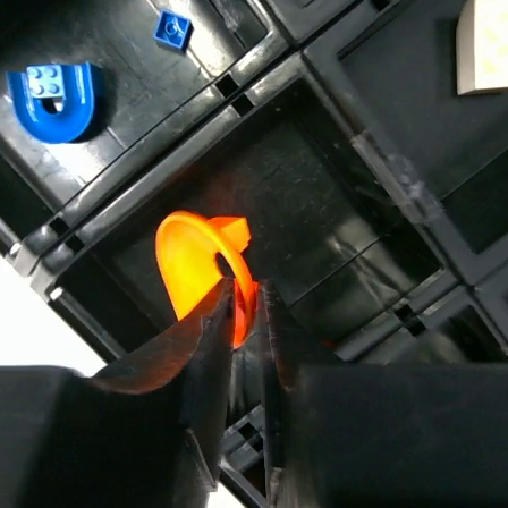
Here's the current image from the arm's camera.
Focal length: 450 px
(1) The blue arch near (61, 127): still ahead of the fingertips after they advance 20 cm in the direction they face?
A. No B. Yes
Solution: A
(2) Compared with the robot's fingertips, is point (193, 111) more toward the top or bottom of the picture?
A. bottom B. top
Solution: B
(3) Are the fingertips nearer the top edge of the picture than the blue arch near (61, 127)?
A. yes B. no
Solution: B
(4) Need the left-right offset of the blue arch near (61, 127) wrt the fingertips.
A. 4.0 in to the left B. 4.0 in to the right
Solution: A
